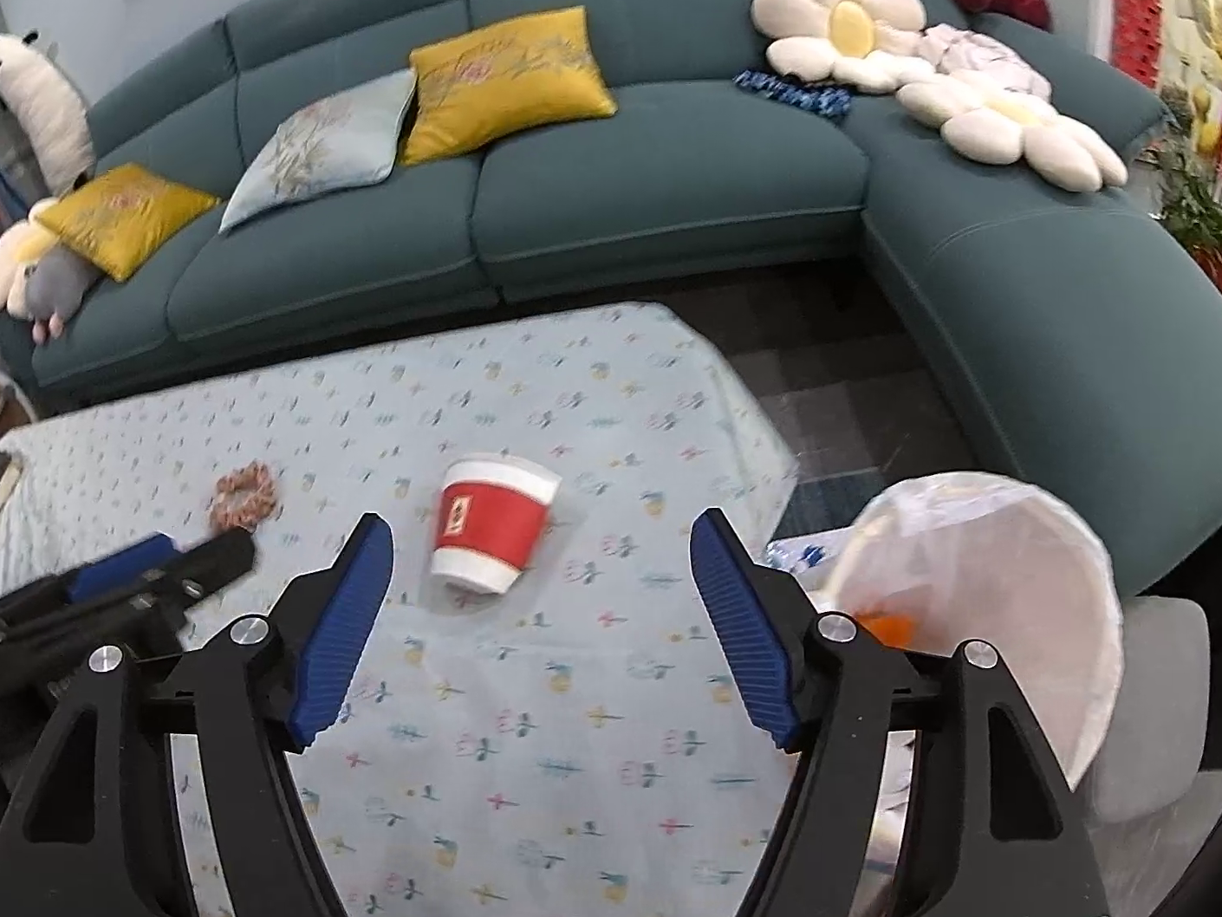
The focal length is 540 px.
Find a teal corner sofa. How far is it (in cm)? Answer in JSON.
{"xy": [625, 187], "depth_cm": 81.0}
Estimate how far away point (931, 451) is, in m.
0.771
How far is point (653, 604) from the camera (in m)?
0.311
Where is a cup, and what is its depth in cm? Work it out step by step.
Location: (490, 527)
Edges: (470, 592), (509, 456)
Size in the image = √((509 - 470)² + (592 - 456)²) = 141 px
True size ≈ 9.4 cm
Depth = focal length × true size / size in the image = 540 × 9.4 / 141 = 36.0 cm
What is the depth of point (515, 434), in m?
0.430
